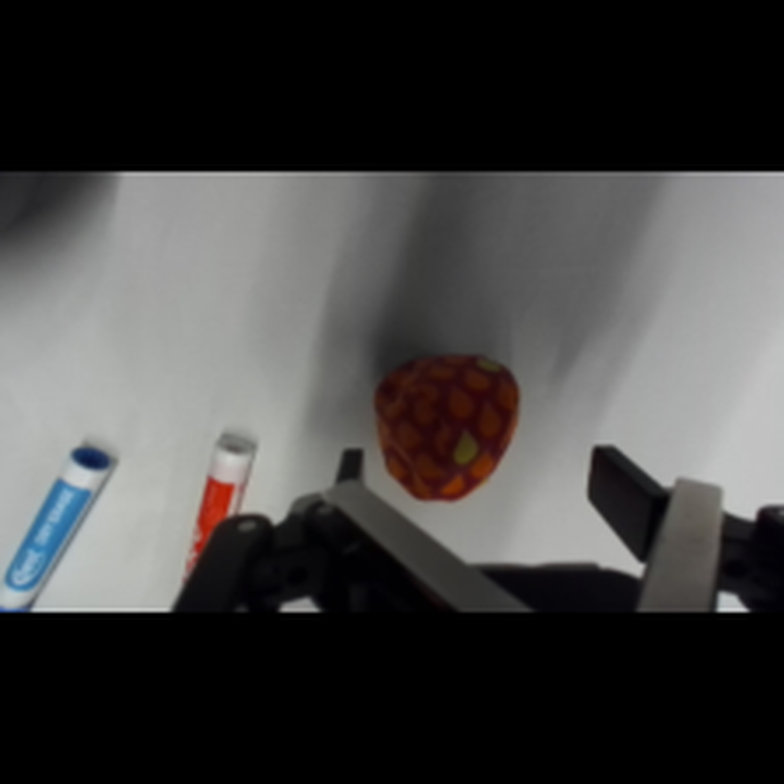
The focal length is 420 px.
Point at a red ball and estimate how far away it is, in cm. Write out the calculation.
Pixel: (449, 425)
Edge pixels: (448, 355), (448, 498)
Size in the image = 498 - 355 = 143 px
Actual size ≈ 5.6 cm
Depth = focal length · actual size / size in the image = 420 · 5.6 / 143 = 16.4 cm
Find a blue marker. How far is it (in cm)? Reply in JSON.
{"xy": [57, 526], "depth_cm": 19.9}
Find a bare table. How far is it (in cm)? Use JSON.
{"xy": [211, 281], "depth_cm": 18.8}
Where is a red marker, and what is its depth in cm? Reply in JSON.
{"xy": [222, 491], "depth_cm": 20.0}
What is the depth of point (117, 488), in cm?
21.0
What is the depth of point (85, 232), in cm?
17.9
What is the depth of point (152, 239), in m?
0.18
